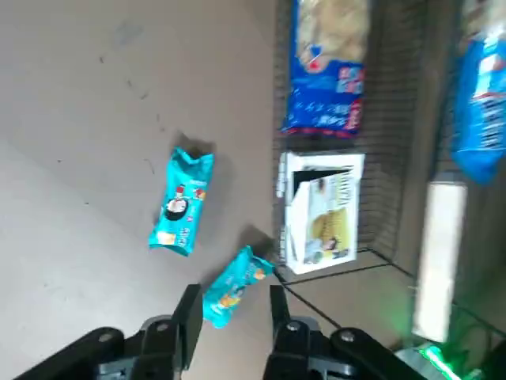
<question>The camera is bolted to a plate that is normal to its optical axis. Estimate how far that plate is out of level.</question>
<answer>22°</answer>
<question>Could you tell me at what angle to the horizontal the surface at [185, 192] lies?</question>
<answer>1°</answer>
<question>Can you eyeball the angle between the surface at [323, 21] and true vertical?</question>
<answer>84°</answer>
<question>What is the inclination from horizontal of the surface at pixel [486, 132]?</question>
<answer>31°</answer>
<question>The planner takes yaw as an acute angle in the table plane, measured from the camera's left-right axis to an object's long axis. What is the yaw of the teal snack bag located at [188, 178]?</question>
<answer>74°</answer>
